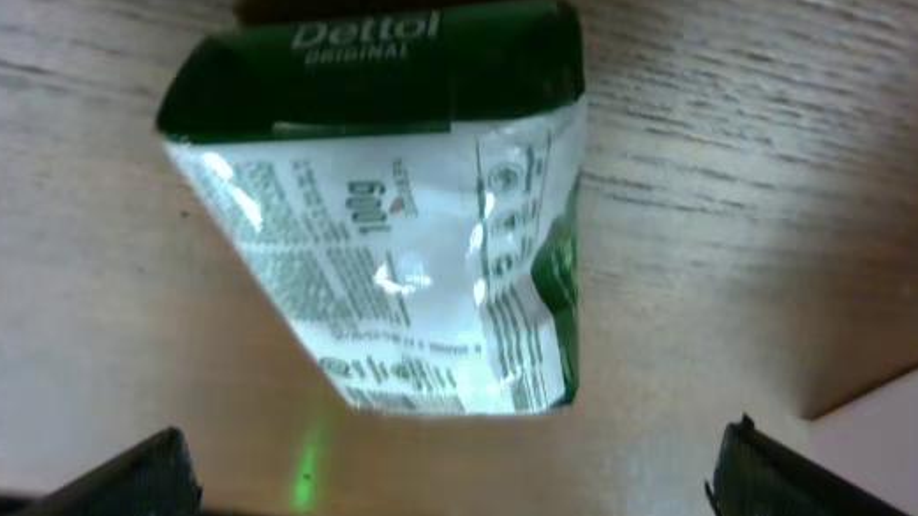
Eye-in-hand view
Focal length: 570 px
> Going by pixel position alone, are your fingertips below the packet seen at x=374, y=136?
Yes.
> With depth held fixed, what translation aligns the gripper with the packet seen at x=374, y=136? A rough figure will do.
0.01 m left and 0.06 m up.
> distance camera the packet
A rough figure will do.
0.07 m.
